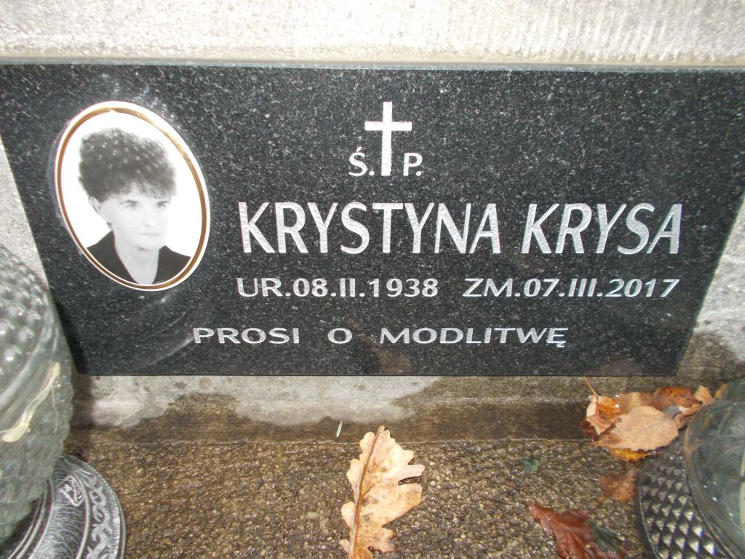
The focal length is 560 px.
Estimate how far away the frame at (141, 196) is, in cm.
30.5
